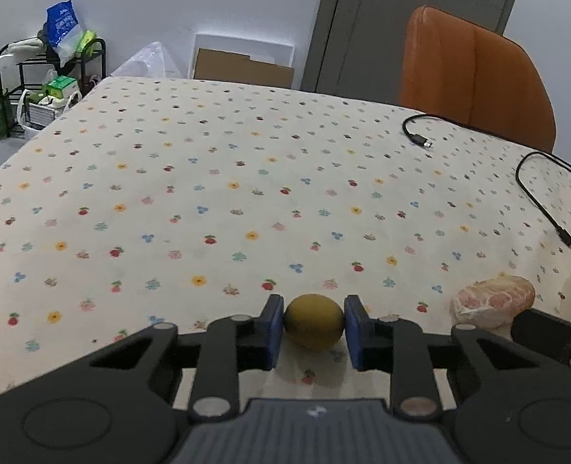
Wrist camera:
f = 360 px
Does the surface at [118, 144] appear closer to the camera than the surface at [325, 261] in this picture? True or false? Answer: false
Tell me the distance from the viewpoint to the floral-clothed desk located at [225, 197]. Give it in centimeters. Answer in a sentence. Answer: I'd say 24.2 cm.
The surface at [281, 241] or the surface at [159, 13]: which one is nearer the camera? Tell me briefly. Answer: Going with the surface at [281, 241].
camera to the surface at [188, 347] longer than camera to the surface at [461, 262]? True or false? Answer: false
